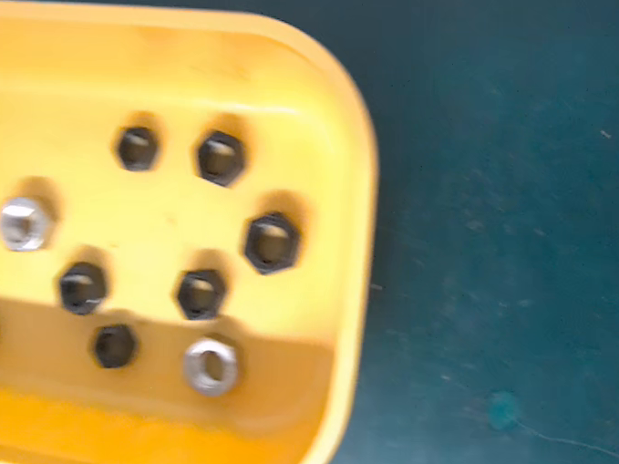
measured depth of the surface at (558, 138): 26 cm.
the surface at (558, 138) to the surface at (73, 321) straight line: 23 cm.
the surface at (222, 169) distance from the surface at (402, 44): 9 cm.
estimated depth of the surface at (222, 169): 28 cm.
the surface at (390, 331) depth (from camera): 27 cm.
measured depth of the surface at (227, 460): 24 cm.
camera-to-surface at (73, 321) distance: 29 cm.
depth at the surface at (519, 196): 26 cm.
